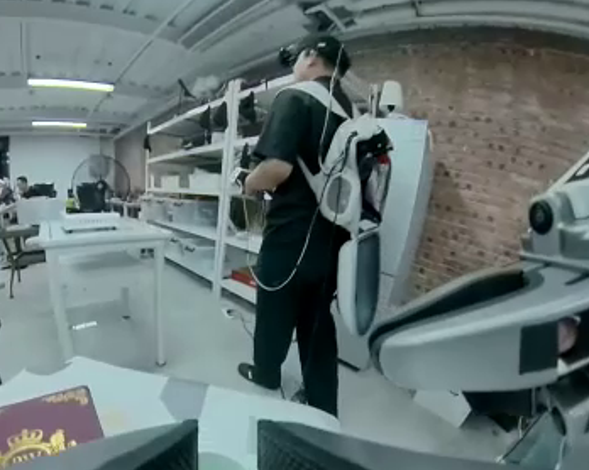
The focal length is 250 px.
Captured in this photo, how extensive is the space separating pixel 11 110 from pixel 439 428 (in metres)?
7.905

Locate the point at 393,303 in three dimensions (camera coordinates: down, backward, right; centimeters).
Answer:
(40.7, -159.7, 63.8)

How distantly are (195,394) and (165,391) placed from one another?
0.139ft

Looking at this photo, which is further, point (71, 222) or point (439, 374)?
point (71, 222)

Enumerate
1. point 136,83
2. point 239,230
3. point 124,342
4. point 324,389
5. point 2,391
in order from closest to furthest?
point 2,391, point 324,389, point 124,342, point 239,230, point 136,83

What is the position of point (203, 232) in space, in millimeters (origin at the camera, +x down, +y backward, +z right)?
(-49, -2561, -926)

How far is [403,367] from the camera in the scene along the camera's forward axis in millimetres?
105

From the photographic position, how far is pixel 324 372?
3.572 ft

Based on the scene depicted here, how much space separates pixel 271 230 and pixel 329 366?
0.671 meters

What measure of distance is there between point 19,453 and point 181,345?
1.614 metres

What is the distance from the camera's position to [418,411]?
131.3 cm

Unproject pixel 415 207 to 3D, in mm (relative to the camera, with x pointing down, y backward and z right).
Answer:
(-167, -1444, 664)

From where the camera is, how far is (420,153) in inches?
54.37

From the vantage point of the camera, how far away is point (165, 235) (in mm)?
1116

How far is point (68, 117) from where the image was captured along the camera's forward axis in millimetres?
4054

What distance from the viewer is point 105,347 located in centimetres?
124.3

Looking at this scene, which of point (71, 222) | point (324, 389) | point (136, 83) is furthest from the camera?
point (136, 83)

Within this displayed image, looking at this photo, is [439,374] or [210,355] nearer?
[439,374]

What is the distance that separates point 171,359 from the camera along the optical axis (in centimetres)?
131.6

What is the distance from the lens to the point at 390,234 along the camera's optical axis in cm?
147.9

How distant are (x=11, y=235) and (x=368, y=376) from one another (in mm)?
3172

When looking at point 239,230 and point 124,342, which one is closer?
point 124,342

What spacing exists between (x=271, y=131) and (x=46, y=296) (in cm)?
248.0
